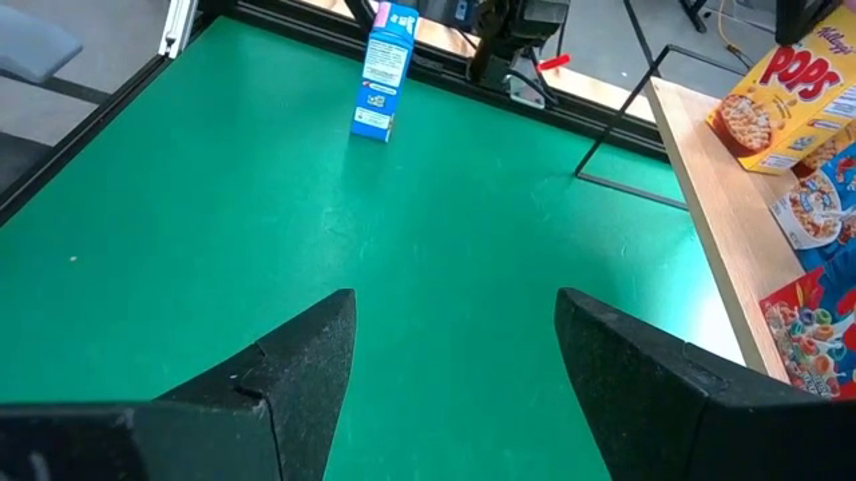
The forward offset of the blue cereal box at (816,209) from the gripper's fingertips along the tool axis is 0.208 m.
The arm's lateral step to align the jaws with the blue cereal box at (816,209) is 0.277 m right.
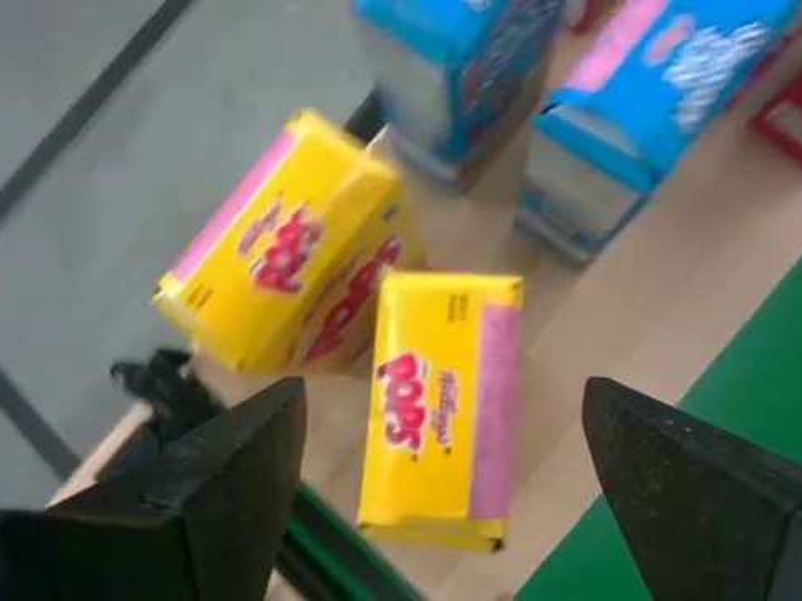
The forward offset of the blue cereal box at (677,52) from the gripper's fingertips along the tool axis is 0.062 m.
The arm's lateral step to align the jaws with the blue cereal box at (677,52) is 0.065 m right.
